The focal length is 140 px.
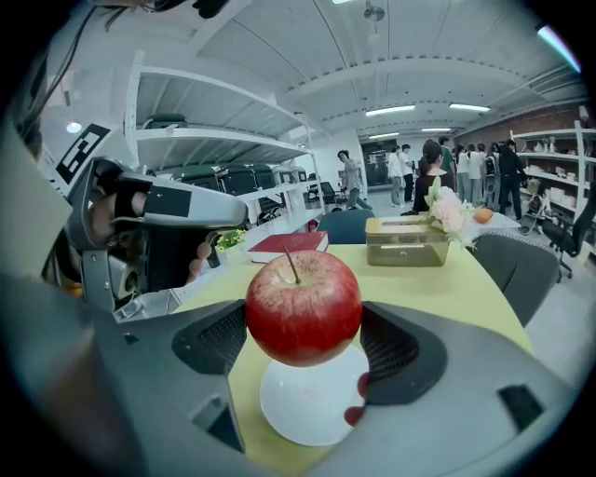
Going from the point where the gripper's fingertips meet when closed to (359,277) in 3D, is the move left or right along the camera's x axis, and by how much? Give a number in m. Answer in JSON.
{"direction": "right", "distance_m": 0.153}

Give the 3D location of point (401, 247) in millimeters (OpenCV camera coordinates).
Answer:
(241, 31, 295)

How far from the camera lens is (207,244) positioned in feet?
0.395

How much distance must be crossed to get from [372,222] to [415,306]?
248mm

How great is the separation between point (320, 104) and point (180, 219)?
13.276 ft

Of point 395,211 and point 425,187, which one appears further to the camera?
point 395,211

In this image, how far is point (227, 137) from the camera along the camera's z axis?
71.6cm

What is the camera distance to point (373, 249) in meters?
0.332

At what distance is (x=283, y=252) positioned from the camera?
1.458 feet

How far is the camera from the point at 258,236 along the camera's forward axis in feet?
4.231

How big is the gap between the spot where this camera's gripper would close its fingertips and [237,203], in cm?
9.2

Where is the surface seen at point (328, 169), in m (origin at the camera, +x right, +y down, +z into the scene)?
(1.024, -2.487, 5.005)

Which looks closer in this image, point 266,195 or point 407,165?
point 266,195

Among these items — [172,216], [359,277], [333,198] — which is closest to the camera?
[172,216]

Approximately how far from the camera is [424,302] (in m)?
0.205

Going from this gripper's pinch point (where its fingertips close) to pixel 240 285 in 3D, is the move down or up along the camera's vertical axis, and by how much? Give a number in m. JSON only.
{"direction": "down", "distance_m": 0.105}

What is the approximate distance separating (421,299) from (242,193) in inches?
41.55

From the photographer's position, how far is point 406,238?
0.924 feet

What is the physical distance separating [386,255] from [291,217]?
62.77 inches

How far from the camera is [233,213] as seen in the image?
0.360ft

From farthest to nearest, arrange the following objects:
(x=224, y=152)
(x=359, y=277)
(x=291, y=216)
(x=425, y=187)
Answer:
(x=291, y=216)
(x=224, y=152)
(x=425, y=187)
(x=359, y=277)

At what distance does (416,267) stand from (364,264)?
5.47 inches

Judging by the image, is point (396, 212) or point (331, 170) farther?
point (331, 170)

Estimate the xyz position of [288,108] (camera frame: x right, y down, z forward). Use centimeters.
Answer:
(-25.5, -246.3, 219.7)

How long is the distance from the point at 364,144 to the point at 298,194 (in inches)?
181.64

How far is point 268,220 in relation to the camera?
2139mm

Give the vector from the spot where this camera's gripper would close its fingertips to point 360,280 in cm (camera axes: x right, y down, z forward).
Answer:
(15.1, 5.9, 20.9)
